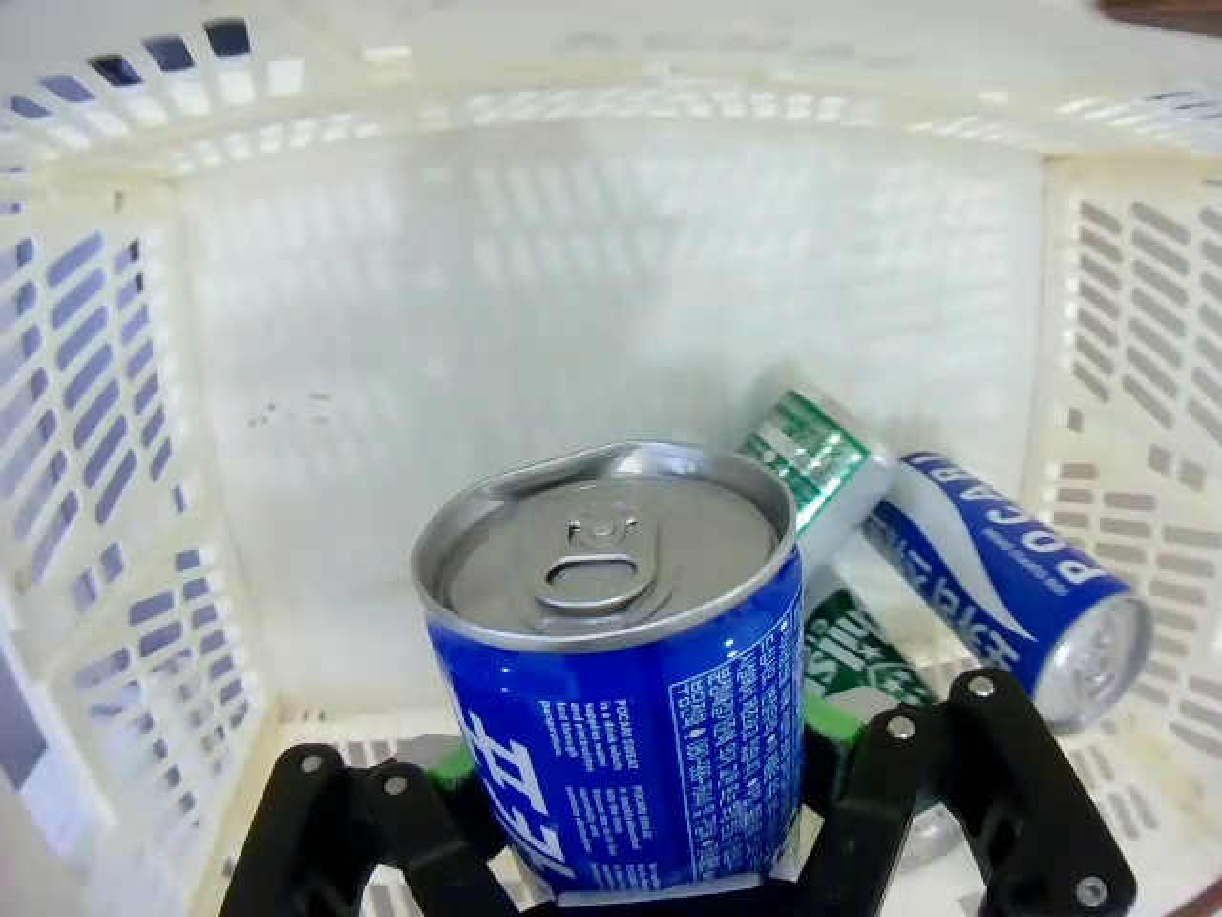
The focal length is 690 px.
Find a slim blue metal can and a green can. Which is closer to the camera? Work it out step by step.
Slim blue metal can: pixel (621, 717), depth: about 8.2 cm
Green can: pixel (821, 459), depth: about 22.8 cm
Comparison: 8.2 < 22.8
Closer: slim blue metal can
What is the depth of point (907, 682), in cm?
21.6
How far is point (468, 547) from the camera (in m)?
0.101
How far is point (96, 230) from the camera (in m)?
0.164
